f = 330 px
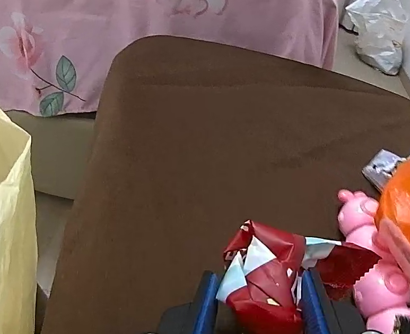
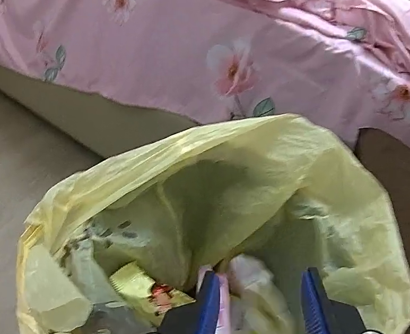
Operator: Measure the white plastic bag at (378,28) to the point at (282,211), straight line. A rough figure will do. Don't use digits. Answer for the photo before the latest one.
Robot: One thousand seven hundred three millimetres
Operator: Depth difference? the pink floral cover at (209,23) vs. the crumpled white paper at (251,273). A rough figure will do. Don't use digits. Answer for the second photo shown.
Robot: Two hundred ninety-nine millimetres
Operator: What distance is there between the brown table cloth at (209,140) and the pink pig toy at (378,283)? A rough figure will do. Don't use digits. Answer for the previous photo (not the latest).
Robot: One hundred forty-two millimetres
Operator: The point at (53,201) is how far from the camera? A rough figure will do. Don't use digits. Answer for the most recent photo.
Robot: Two hundred one millimetres
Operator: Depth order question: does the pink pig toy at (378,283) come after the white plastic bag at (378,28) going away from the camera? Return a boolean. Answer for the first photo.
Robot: False
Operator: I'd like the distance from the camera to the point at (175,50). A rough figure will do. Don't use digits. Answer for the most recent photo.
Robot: Six hundred thirty-seven millimetres
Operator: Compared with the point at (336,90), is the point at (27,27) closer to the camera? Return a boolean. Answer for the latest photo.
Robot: False
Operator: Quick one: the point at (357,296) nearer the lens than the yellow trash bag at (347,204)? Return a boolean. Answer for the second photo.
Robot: True
